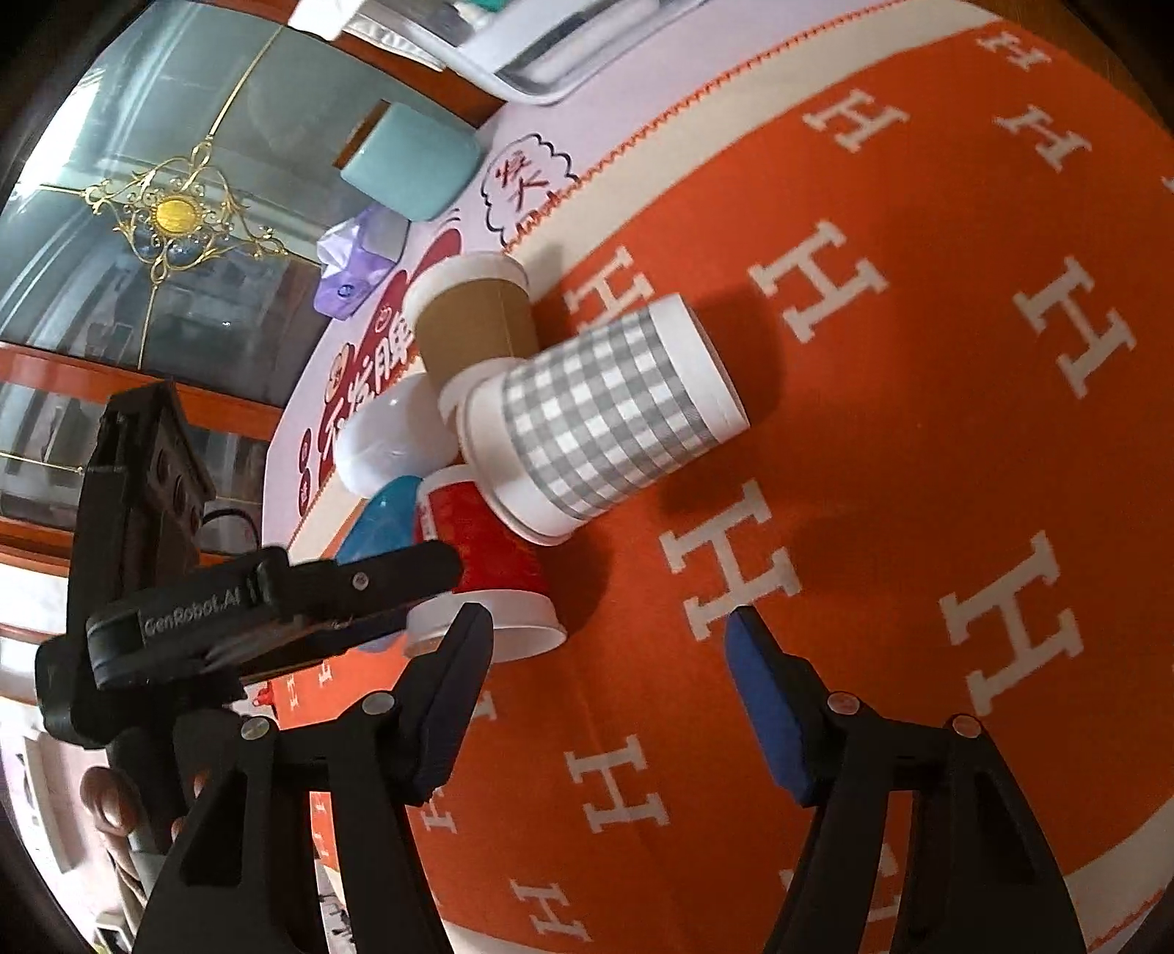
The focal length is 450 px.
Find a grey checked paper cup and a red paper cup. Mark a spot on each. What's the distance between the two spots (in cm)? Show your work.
Grey checked paper cup: at (569, 432), depth ~ 14.5 cm
Red paper cup: at (503, 577), depth ~ 17.4 cm
Offset across the image ~ 5.9 cm
Depth offset = 17.4 - 14.5 = 2.9 cm
Distance = sqrt(offset across the image**2 + depth offset**2) = sqrt(5.9**2 + 2.9**2) = 6.6 cm
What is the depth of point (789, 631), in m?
0.149
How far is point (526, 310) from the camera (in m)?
0.224
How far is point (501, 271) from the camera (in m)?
0.217
